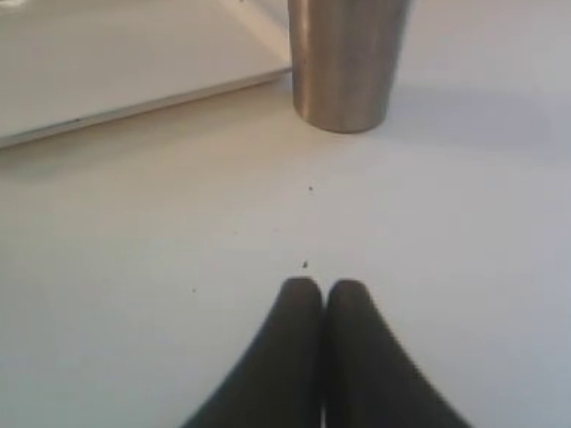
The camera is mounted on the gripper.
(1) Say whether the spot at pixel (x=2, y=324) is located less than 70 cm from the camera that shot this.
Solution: Yes
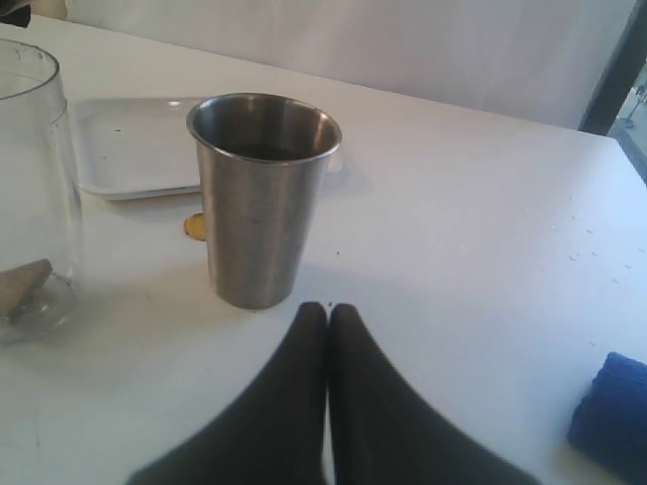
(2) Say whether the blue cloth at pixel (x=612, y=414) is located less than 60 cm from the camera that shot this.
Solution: Yes
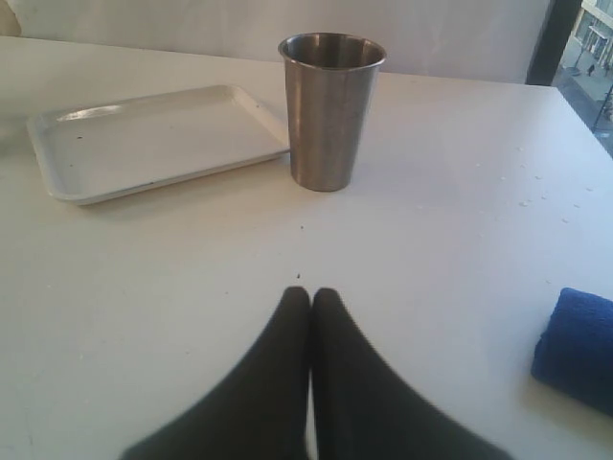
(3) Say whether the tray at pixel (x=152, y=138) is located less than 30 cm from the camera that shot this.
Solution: No
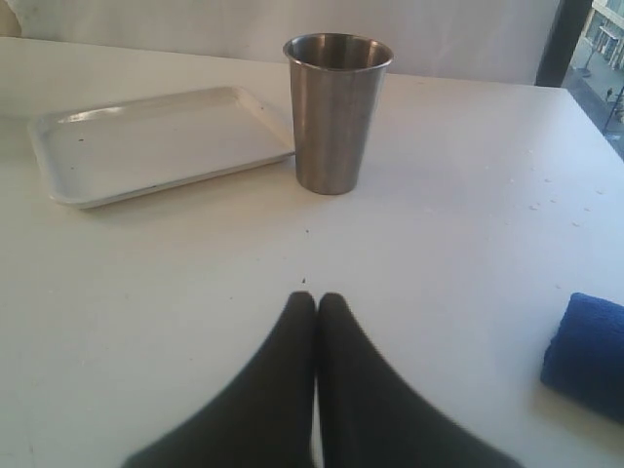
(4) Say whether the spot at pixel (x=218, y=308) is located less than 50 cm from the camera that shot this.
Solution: Yes
